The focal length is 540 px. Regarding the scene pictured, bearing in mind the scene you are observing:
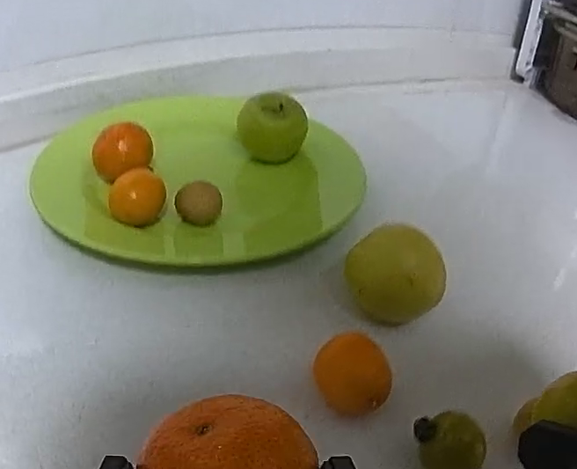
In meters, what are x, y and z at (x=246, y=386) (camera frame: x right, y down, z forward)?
(-0.018, 0.067, 0.232)

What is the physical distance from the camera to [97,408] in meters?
0.21

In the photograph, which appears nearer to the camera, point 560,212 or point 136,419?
point 136,419

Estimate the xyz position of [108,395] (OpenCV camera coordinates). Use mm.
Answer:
(-78, 69, 219)

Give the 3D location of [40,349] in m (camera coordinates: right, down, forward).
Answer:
(-0.119, 0.053, 0.234)

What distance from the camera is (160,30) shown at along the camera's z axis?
43.4cm

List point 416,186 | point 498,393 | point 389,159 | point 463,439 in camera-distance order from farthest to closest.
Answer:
point 389,159 → point 416,186 → point 498,393 → point 463,439

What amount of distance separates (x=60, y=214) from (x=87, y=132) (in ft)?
0.36

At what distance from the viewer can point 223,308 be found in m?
0.27

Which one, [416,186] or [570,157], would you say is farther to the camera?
[570,157]

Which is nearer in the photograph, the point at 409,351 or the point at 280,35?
the point at 409,351

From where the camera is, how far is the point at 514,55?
2.239ft

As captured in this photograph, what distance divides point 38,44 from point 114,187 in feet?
0.59

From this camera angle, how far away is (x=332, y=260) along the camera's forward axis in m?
0.31

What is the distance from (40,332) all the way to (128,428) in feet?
0.25

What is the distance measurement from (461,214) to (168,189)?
0.20 metres

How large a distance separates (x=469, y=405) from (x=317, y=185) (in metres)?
0.18

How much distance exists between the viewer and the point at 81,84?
407 mm

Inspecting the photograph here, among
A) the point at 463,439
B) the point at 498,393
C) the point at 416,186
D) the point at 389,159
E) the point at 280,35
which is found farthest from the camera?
the point at 280,35

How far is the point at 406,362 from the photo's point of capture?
0.25 meters

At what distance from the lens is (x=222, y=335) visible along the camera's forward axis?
0.26 m

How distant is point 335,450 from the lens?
0.21 meters

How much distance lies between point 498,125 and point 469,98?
0.232ft
